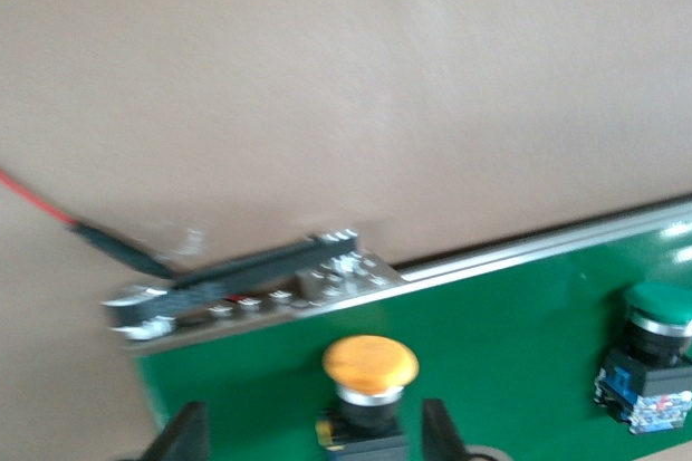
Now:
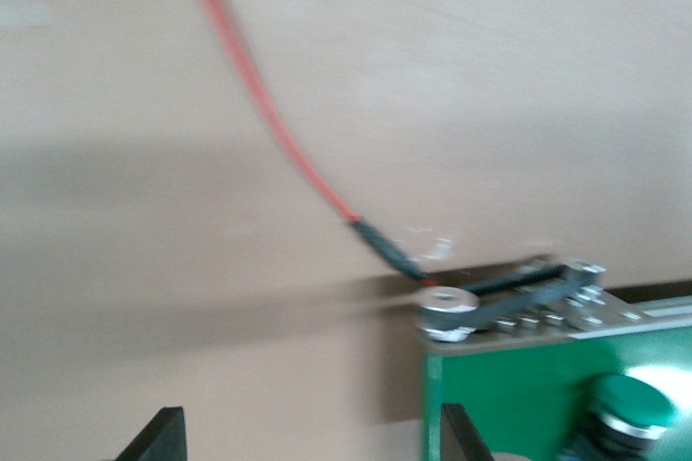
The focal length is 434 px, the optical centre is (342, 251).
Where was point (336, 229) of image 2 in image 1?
[61, 236]
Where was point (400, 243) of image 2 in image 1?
[141, 242]
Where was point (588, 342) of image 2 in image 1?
[318, 317]
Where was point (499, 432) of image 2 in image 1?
[248, 436]
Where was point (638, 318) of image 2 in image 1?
[386, 283]
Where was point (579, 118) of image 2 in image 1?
[310, 78]
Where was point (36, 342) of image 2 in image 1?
out of view
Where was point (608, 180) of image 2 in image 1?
[368, 140]
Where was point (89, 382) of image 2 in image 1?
out of view
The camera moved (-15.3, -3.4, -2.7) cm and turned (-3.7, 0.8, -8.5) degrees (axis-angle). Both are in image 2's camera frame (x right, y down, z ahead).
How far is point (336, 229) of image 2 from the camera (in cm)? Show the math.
In image 1: (61, 236)
Lens distortion: small
Corrected for the turn = (61, 236) rotated by (3.7, -0.8, 8.5) degrees = (58, 165)
Shift in x = 58 − 336 = -278 px
Pixels from centre = 58 − 342 = -284 px
Depth = (focal length × move right − pixels from centre × move ahead) ÷ shift = (434 × (-15.3) − (-284) × (-2.7)) ÷ (-278) = (-6640.2 − 766.8) ÷ (-278) = -7407 ÷ (-278) = 26.6 cm
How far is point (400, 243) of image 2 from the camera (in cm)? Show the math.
In image 1: (141, 242)
Lens distortion: small
Corrected for the turn = (141, 242) rotated by (3.7, -0.8, 8.5) degrees = (138, 183)
Shift in x = 138 − 400 = -262 px
Pixels from centre = 138 − 342 = -204 px
Depth = (focal length × move right − pixels from centre × move ahead) ÷ shift = (434 × (-15.3) − (-204) × (-2.7)) ÷ (-262) = (-6640.2 − 550.8) ÷ (-262) = -7191 ÷ (-262) = 27.4 cm
